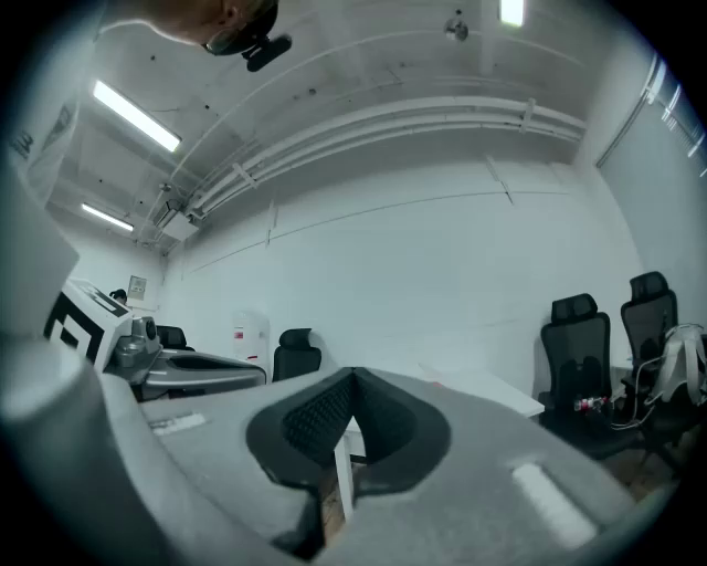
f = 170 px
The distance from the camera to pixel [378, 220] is 1.41 metres.
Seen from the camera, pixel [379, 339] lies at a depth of 1.15 metres.
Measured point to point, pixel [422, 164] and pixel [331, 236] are 1.20 metres apart.
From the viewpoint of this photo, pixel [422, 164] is 1.43 metres away.
